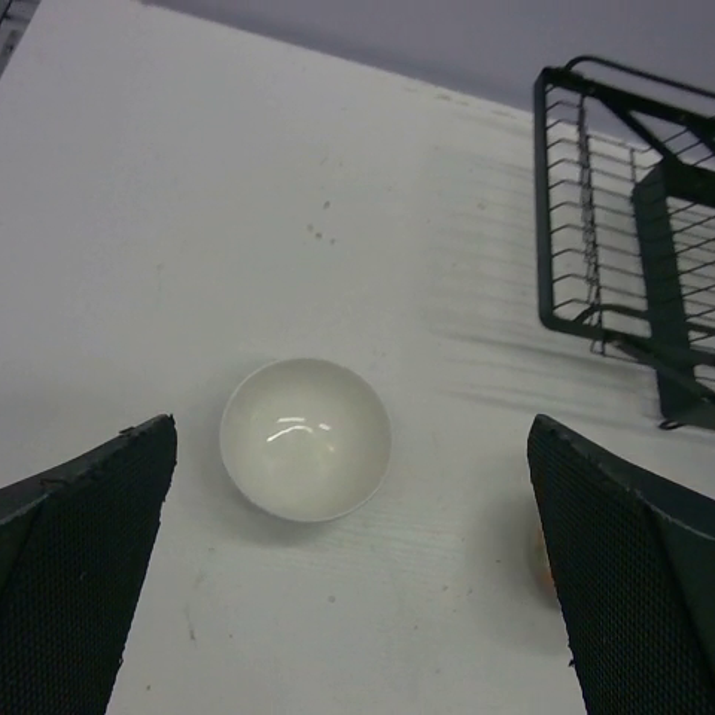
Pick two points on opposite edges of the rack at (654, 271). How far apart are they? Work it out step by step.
True span: about 31.2 cm
Opposite edges: (689, 85), (689, 425)
Span in pixels = 425 - 85 = 340 px
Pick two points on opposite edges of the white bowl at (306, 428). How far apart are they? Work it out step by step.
True span: about 11.9 cm
Opposite edges: (306, 359), (306, 520)
Span in pixels = 520 - 359 = 161 px
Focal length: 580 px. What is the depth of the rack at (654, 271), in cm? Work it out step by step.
Distance from the camera = focal length * true span / span in pixels = 580 * 31.2 / 340 = 53.2 cm
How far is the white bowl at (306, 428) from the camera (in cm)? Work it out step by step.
Distance from the camera = focal length * true span / span in pixels = 580 * 11.9 / 161 = 42.9 cm
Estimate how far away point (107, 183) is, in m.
0.51
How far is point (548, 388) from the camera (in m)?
0.53
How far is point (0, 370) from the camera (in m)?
0.42
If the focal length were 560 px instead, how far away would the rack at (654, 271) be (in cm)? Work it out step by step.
Distance from the camera = focal length * true span / span in pixels = 560 * 31.2 / 340 = 51.4 cm
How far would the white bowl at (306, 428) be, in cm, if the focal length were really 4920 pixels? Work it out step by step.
Distance from the camera = focal length * true span / span in pixels = 4920 * 11.9 / 161 = 363.7 cm
